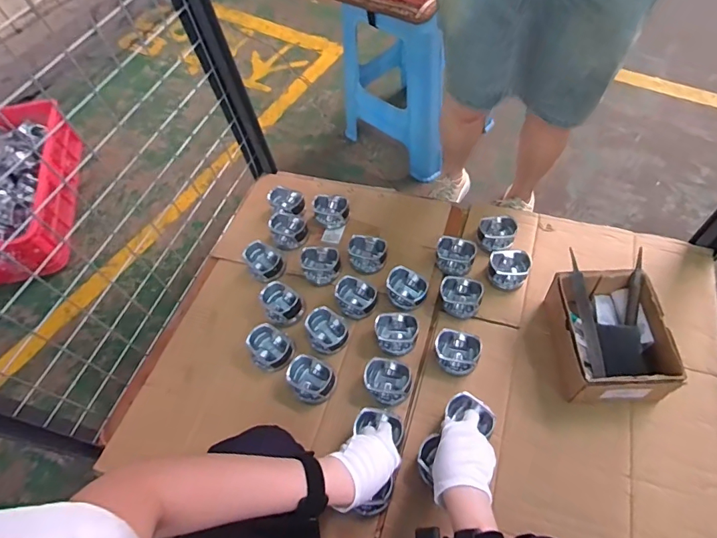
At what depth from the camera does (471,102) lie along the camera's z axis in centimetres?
76.0

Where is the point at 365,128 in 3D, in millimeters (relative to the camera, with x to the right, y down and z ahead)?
(26, -459, 1411)

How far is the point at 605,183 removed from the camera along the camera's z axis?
3.858ft

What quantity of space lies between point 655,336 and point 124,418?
87.2 cm

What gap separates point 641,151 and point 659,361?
855 mm

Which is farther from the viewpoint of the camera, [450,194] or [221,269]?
[450,194]

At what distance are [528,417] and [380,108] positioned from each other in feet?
2.96

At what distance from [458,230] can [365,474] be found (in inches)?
21.30

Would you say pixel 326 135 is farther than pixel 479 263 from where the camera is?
Yes

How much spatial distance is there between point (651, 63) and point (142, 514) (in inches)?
77.11

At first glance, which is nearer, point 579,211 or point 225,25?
point 579,211

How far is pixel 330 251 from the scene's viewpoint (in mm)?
858

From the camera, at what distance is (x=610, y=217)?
110.5 centimetres

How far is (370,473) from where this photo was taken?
0.54 m

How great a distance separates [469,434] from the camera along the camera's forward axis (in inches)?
22.29

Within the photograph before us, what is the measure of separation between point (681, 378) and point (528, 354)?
0.22m

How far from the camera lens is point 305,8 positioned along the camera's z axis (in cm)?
183.6

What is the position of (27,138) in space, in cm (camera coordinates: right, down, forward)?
(-96.9, -38.2, 134.4)

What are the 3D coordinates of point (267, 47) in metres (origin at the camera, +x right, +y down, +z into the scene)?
(-0.349, -0.861, 1.713)

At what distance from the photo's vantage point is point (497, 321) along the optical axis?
78.2 cm

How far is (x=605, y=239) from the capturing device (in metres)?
0.84

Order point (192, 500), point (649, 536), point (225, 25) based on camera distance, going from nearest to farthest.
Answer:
1. point (192, 500)
2. point (649, 536)
3. point (225, 25)

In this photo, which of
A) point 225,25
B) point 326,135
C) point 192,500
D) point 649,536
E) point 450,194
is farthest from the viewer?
point 225,25
